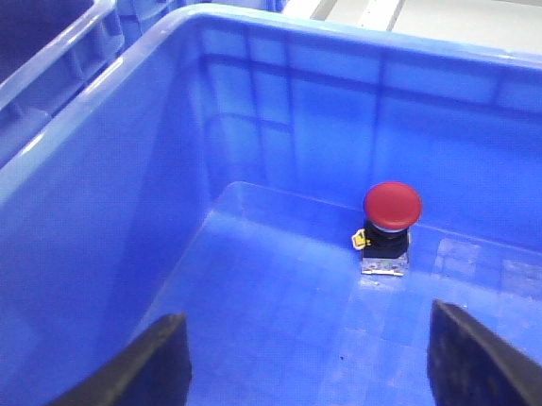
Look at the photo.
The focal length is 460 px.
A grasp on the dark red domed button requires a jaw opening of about 3.7 cm.
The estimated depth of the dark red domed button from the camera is 31.0 cm.
